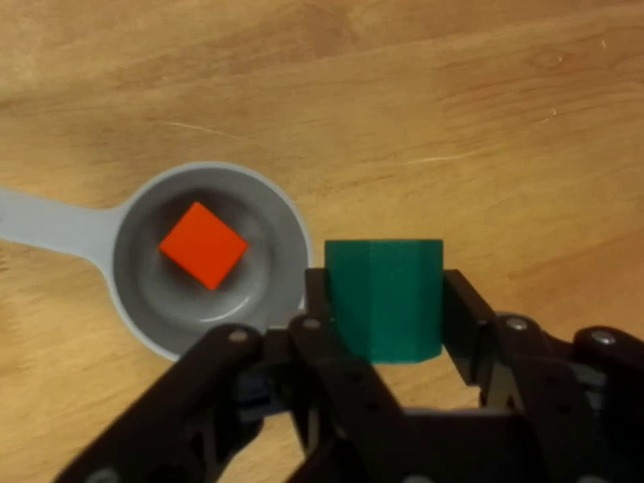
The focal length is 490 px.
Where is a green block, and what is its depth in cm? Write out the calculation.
Position in the image: (385, 302)
Edge pixels: (384, 240), (384, 363)
Size in pixels = 363 - 240 = 123 px
Actual size ≈ 3.9 cm
Distance = focal length · actual size / size in pixels = 490 · 3.9 / 123 = 15.5 cm
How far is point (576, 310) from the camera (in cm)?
32.7
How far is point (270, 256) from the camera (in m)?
0.27
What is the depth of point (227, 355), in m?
0.11
